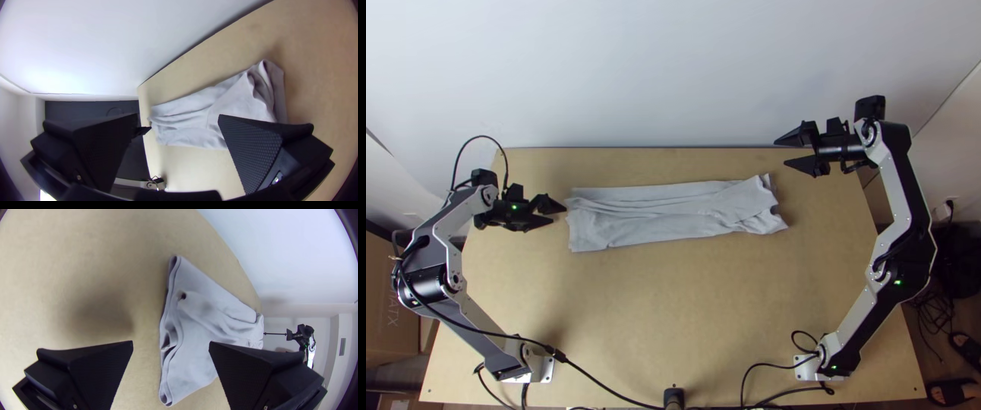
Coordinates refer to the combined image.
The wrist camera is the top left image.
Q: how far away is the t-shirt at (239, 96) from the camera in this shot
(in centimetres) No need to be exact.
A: 28
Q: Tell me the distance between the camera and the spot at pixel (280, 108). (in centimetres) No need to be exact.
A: 20
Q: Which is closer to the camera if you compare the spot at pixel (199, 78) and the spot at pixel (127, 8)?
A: spot at pixel (127, 8)
